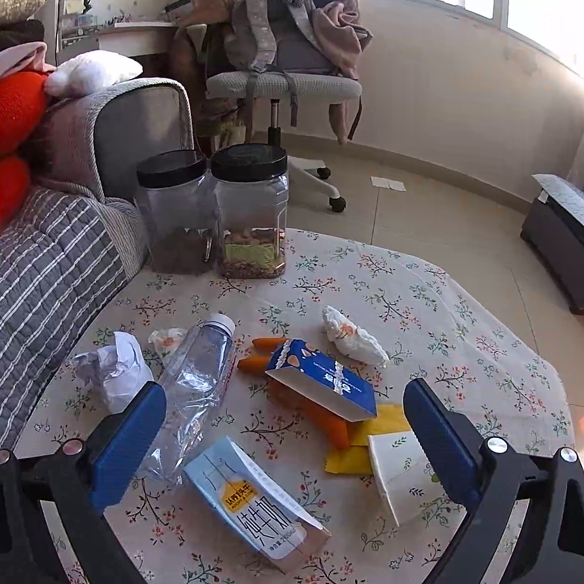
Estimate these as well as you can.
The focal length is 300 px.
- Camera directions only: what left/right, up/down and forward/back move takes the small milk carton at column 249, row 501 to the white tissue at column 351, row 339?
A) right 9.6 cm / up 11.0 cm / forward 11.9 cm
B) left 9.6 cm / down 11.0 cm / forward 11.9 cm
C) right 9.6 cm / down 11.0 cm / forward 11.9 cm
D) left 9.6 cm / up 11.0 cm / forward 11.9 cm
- A)
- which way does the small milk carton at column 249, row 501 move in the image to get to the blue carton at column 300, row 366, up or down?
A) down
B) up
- B)
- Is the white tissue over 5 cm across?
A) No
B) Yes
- A)
